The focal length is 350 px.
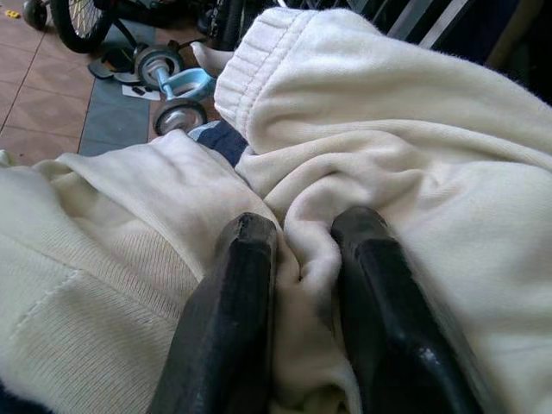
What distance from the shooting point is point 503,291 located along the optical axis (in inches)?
2.88

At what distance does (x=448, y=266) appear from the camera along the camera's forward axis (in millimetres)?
80

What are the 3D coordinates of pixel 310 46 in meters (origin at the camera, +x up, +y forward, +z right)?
(0.047, 0.104, 0.010)

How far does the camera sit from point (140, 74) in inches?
47.01

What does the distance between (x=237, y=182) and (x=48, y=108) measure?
1.161 metres

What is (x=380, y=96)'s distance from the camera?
10.5cm

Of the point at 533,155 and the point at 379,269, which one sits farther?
the point at 533,155

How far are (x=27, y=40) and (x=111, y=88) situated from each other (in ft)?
0.986

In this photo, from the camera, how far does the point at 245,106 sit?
0.376 ft

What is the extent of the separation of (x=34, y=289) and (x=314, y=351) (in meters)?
0.058

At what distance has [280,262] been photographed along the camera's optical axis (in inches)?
3.36

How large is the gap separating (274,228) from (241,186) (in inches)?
1.16

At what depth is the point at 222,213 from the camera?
0.104 meters

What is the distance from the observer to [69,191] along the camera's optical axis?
11.3 cm

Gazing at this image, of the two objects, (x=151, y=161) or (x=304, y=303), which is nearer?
(x=304, y=303)

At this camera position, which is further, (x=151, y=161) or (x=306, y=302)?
(x=151, y=161)

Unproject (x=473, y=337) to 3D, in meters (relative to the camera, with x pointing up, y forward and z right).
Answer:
(-0.029, 0.074, 0.042)

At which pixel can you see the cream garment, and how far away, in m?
(414, 147), 0.102 m
